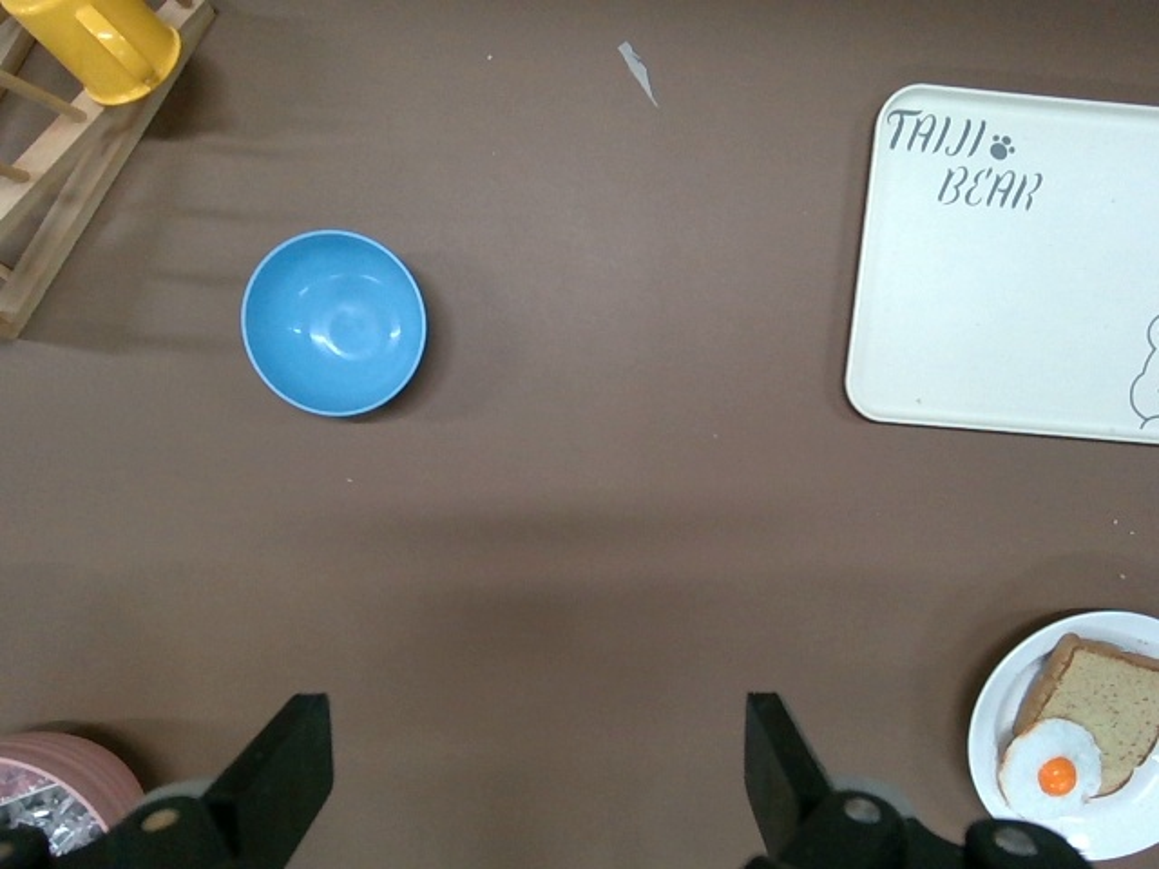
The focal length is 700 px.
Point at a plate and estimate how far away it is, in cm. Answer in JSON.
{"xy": [1116, 824], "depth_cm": 59.0}
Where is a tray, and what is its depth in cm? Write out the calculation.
Position in the image: (1007, 303)
Opposite edges: (1000, 429), (1027, 97)
Size in the image = sqrt((1027 - 1000)**2 + (429 - 97)**2) = 333 px
Real size ~ 26.3 cm
Distance from the camera = focal length * real size / size in the image = 700 * 26.3 / 333 = 55.3 cm
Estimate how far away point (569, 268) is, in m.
0.558
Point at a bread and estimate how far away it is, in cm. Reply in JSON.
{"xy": [1100, 687], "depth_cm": 55.8}
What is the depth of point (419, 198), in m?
0.550
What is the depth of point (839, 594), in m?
0.591
